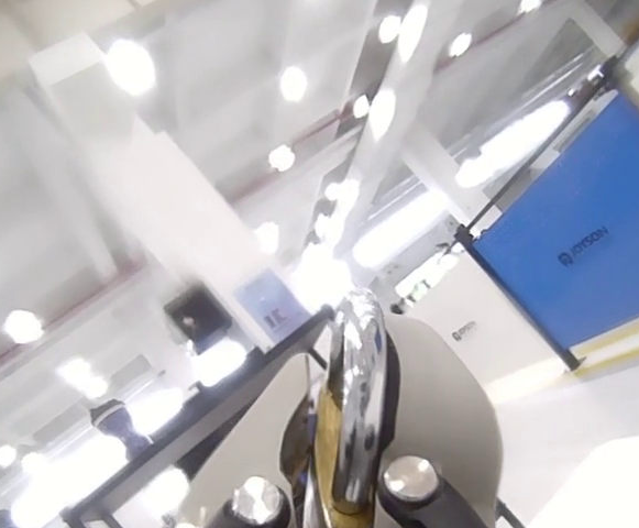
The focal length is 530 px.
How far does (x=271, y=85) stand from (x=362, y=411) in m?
4.875

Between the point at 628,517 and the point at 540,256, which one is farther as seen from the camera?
the point at 540,256

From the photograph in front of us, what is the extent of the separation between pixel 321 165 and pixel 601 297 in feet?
11.381

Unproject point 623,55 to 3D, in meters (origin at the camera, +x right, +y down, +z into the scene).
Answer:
(1.232, -0.849, 2.235)

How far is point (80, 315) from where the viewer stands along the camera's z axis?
5183 mm

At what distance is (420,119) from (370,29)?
1399 mm

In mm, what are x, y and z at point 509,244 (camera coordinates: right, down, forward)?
(1241, -125, 3512)

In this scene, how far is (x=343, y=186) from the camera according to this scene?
6.213 metres

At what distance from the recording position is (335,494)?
0.097 metres

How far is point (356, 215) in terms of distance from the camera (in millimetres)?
6297

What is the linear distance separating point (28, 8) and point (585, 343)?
12.482 ft

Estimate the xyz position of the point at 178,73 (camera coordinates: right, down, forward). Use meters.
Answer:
(-0.979, -1.290, 3.986)

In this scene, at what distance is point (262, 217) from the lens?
18.979 feet

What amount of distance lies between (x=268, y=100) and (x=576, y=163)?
2854mm

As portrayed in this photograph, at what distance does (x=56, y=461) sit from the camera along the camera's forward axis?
5.974 m

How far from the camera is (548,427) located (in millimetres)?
3084

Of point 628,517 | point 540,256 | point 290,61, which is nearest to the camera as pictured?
point 628,517

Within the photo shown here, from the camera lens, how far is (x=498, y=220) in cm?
346.9

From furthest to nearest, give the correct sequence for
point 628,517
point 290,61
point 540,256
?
point 290,61
point 540,256
point 628,517

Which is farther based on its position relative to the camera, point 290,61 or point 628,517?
point 290,61

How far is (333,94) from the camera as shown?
5275 mm

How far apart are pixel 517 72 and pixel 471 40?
2.617ft
